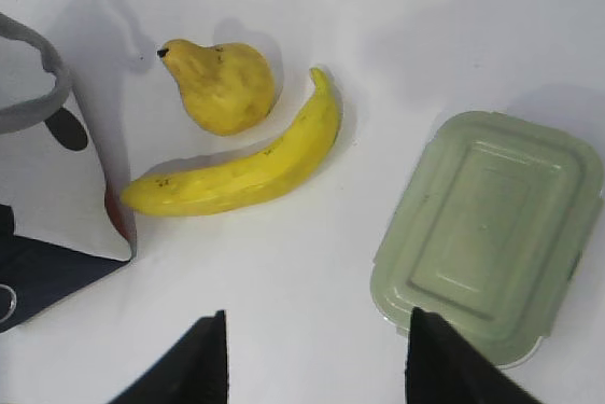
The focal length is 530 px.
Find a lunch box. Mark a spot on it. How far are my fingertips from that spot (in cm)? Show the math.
Where the fingertips would meet: at (314, 349), depth ≈ 12.1 cm
Lunch box: at (488, 235), depth ≈ 31.1 cm
Ahead = object depth − fingertip depth = 31.1 − 12.1 = 19.0 cm
Right of the fingertips ≈ 10.0 cm
Down from the fingertips ≈ -2.7 cm
Total distance = √(ahead² + right² + down²) = √(19.0² + 10.0² + (-2.7)²) = 21.6 cm
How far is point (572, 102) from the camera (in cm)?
37.4
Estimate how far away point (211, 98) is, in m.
0.395
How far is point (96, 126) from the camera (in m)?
0.495
